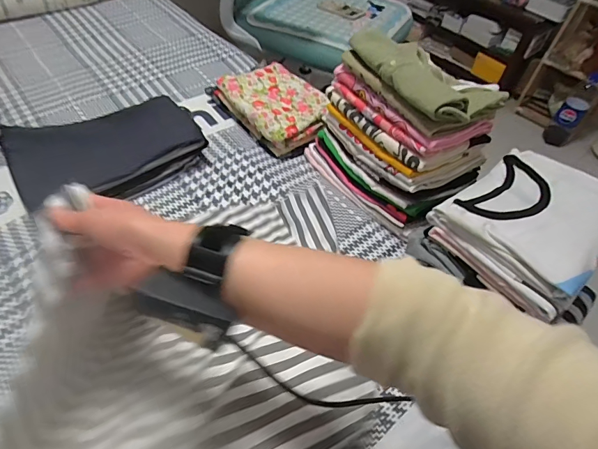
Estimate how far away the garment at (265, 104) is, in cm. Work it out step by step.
Edge pixels: (224, 75), (297, 148)
Physical size ≈ 23.7 cm
Apparent size = sqrt((297 - 224)^2 + (148 - 75)^2) = 103 px
Focal length ≈ 390 px
Distance = focal length * physical size / apparent size = 390 * 23.7 / 103 = 89.7 cm
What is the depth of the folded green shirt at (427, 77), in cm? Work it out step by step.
Edge pixels: (353, 34), (494, 110)
Physical size ≈ 27.2 cm
Apparent size = sqrt((494 - 353)^2 + (110 - 34)^2) = 160 px
Distance = focal length * physical size / apparent size = 390 * 27.2 / 160 = 66.3 cm
